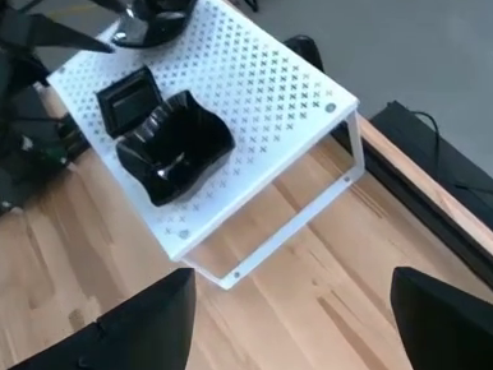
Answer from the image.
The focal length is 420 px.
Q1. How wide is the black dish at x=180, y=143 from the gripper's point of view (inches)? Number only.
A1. 3.5

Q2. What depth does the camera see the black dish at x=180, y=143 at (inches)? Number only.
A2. 15.4

